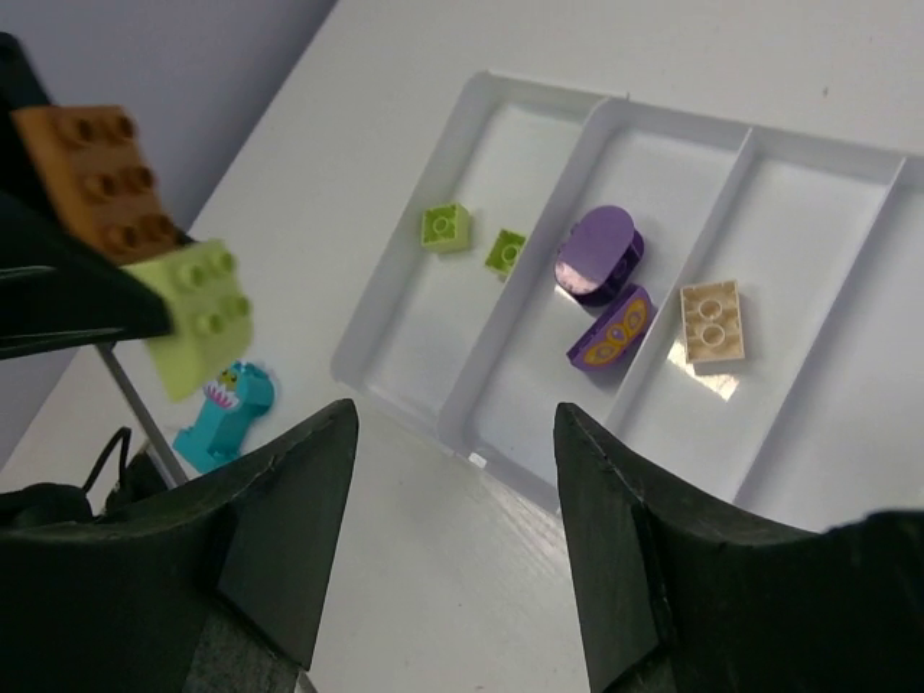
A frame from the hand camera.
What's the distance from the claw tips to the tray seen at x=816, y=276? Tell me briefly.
Looks like 27.8 cm.
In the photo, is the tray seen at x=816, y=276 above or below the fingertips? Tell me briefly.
In the photo, the tray seen at x=816, y=276 is above the fingertips.
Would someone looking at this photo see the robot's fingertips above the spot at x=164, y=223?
No.
